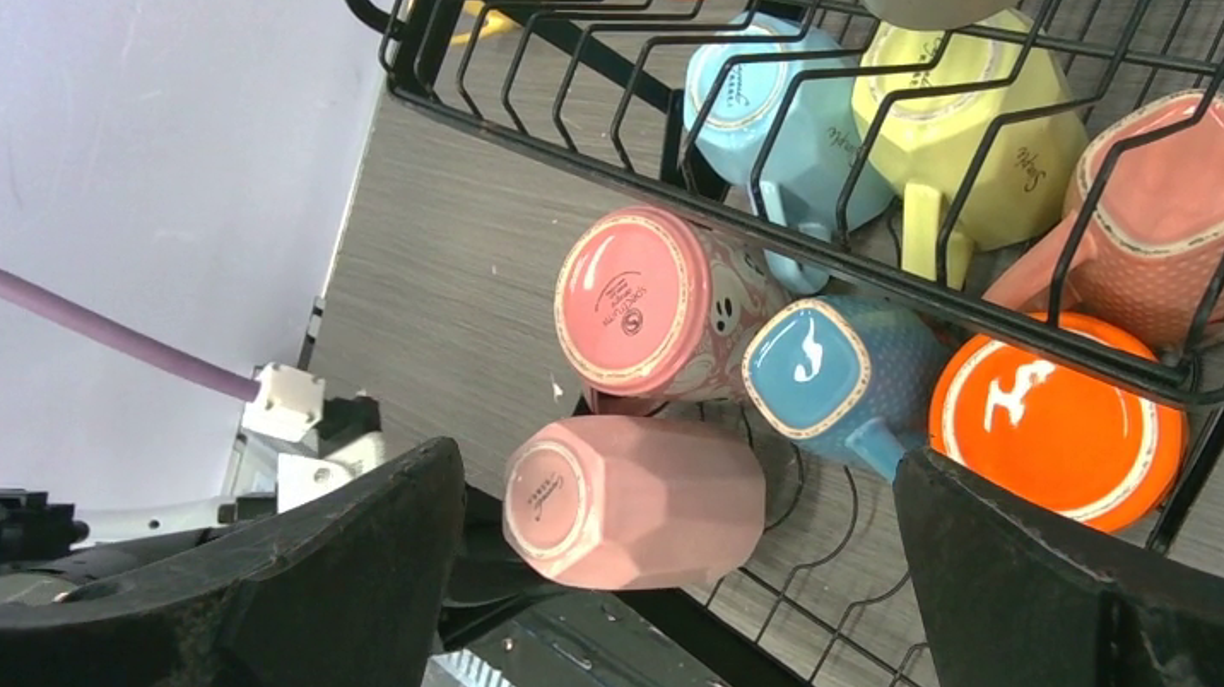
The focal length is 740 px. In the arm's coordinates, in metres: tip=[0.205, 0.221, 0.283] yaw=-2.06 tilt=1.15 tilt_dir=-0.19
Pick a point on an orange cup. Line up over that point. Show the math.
Orange cup: pixel (1055, 433)
Spot straight below the gripper: (979, 490)
Error right in the picture ≈ 0.050 m
Error up in the picture ≈ 0.016 m
Picture right, in the arm's axes = (cos(yaw), sin(yaw)) = (cos(-2.06), sin(-2.06)) = (-0.470, -0.883)
Picture up, in the arm's axes = (-sin(yaw), cos(yaw)) = (0.883, -0.470)
Move = error right × picture right + error up × picture up = 0.050 × (-0.470, -0.883) + 0.016 × (0.883, -0.470) = (-0.009, -0.052) m
New position = tip + move = (0.205, 0.221) + (-0.009, -0.052) = (0.196, 0.169) m
Distance to move = √((-0.009)² + (-0.052)²) = 0.053 m
Lined up to begin with (within 0.02 m)? 0.053 ≥ 0.02, so no
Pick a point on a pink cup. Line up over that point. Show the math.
Pink cup: pixel (633, 491)
Spot straight below the gripper: (979, 490)
Error right in the picture ≈ -0.114 m
Error up in the picture ≈ -0.001 m
Picture right, in the arm's axes = (cos(yaw), sin(yaw)) = (cos(-2.06), sin(-2.06)) = (-0.470, -0.883)
Picture up, in the arm's axes = (-sin(yaw), cos(yaw)) = (0.883, -0.470)
Move = error right × picture right + error up × picture up = -0.114 × (-0.470, -0.883) + (-0.001) × (0.883, -0.470) = (0.053, 0.101) m
New position = tip + move = (0.205, 0.221) + (0.053, 0.101) = (0.258, 0.322) m
Distance to move = √(0.053² + 0.101²) = 0.114 m
Lined up to begin with (within 0.02 m)? 0.114 ≥ 0.02, so no
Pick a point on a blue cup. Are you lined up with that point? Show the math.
Blue cup: pixel (814, 151)
Spot straight below the gripper: (979, 490)
Error right in the picture ≈ -0.033 m
Error up in the picture ≈ 0.142 m
Picture right, in the arm's axes = (cos(yaw), sin(yaw)) = (cos(-2.06), sin(-2.06)) = (-0.470, -0.883)
Picture up, in the arm's axes = (-sin(yaw), cos(yaw)) = (0.883, -0.470)
Move = error right × picture right + error up × picture up = -0.033 × (-0.470, -0.883) + 0.142 × (0.883, -0.470) = (0.141, -0.038) m
New position = tip + move = (0.205, 0.221) + (0.141, -0.038) = (0.346, 0.183) m
Distance to move = √(0.141² + (-0.038)²) = 0.146 m
Lined up (within 0.02 m)? 0.146 ≥ 0.02, so no
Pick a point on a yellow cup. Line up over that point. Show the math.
Yellow cup: pixel (934, 125)
Spot straight below the gripper: (979, 490)
Error right in the picture ≈ 0.025 m, after correcting for the viewing angle (in raw pixels, the point is left of the landing spot)
Error up in the picture ≈ 0.126 m
Picture right, in the arm's axes = (cos(yaw), sin(yaw)) = (cos(-2.06), sin(-2.06)) = (-0.470, -0.883)
Picture up, in the arm's axes = (-sin(yaw), cos(yaw)) = (0.883, -0.470)
Move = error right × picture right + error up × picture up = 0.025 × (-0.470, -0.883) + 0.126 × (0.883, -0.470) = (0.100, -0.081) m
New position = tip + move = (0.205, 0.221) + (0.100, -0.081) = (0.305, 0.140) m
Distance to move = √(0.100² + (-0.081)²) = 0.129 m
Lined up to begin with (within 0.02 m)? 0.129 ≥ 0.02, so no
